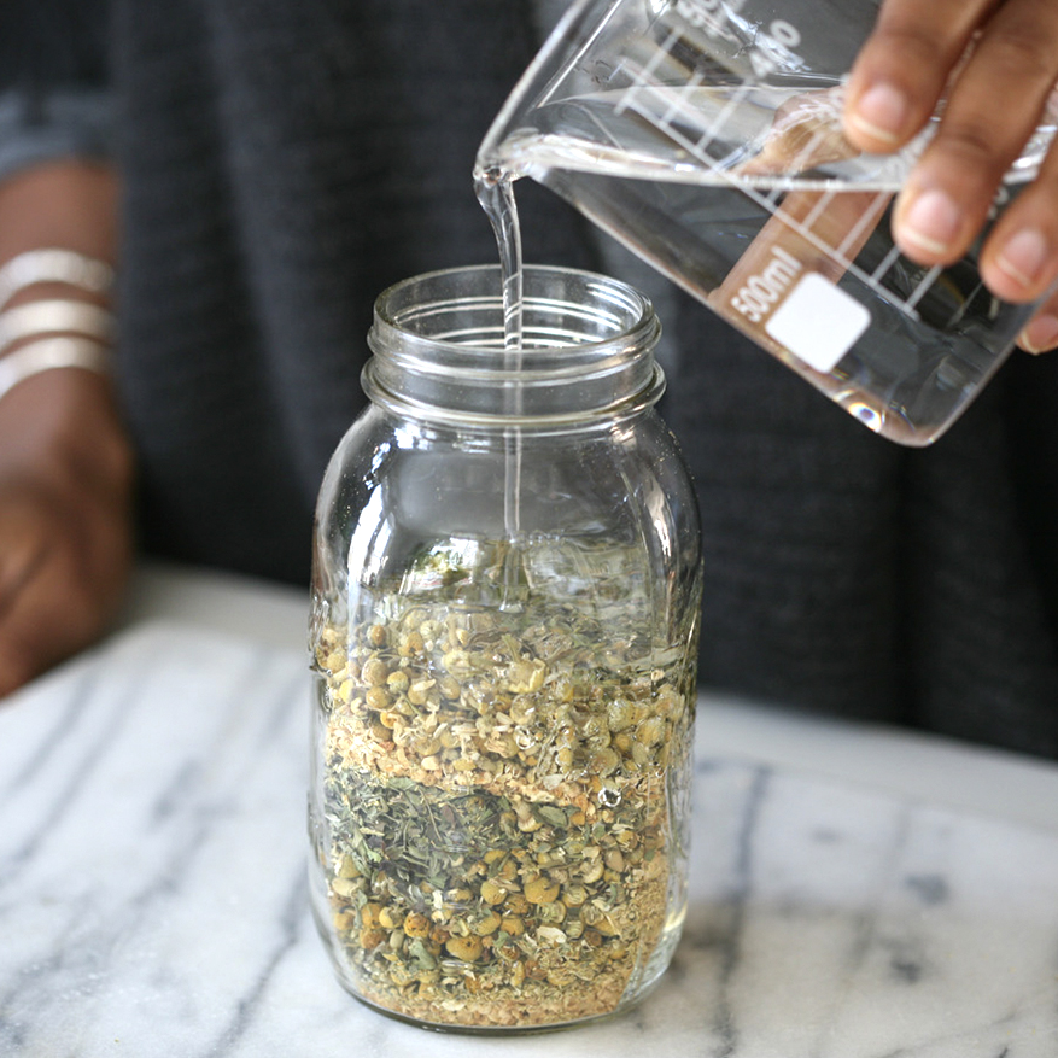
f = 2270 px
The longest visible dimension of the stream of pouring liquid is 9.7 cm.
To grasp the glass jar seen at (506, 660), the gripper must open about 8.4 cm.
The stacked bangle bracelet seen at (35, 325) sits 86.1 cm from the camera.
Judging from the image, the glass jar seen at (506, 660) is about 17.2 cm long.
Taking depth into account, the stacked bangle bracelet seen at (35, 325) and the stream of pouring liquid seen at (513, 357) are 40.4 cm apart.
